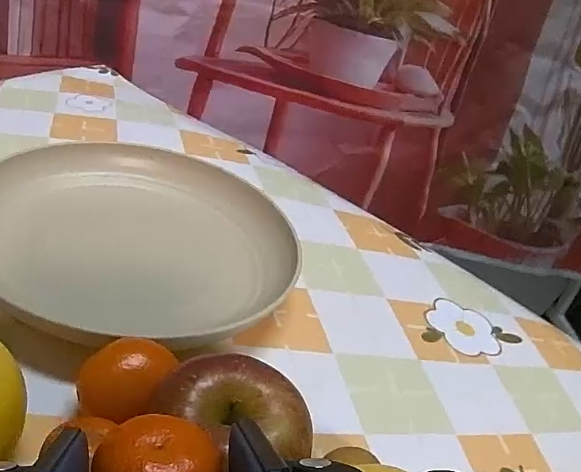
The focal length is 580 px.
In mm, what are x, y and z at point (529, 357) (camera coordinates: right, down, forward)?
(165, 76, 374)

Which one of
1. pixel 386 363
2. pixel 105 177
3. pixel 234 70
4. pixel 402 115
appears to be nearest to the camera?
pixel 386 363

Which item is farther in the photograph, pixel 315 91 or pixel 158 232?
pixel 315 91

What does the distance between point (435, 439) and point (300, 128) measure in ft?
2.318

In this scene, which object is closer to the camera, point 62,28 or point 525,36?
point 62,28

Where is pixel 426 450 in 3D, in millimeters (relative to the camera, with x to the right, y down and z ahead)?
(71, 102, 275)

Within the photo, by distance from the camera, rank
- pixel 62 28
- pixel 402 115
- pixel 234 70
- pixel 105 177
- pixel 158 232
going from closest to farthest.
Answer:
pixel 158 232, pixel 105 177, pixel 62 28, pixel 234 70, pixel 402 115

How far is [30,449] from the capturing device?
0.682ft

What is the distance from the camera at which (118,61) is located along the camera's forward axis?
803 mm

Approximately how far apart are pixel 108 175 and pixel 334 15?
1.883ft

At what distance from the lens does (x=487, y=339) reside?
0.376 meters

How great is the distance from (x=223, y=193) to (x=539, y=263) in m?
0.997

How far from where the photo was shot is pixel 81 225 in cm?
33.8

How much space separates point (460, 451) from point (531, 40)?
0.849 meters

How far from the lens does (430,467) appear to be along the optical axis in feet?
0.868

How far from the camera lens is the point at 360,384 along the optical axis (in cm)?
30.1

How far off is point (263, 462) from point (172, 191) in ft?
0.999

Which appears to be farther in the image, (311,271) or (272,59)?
(272,59)

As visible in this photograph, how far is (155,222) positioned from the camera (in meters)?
0.363

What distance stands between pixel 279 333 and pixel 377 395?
6.3cm

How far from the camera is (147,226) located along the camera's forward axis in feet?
1.175

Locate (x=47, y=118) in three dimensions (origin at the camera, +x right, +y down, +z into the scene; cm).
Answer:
(-20.3, -10.4, 46.9)

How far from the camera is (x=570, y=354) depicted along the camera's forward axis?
1.297ft
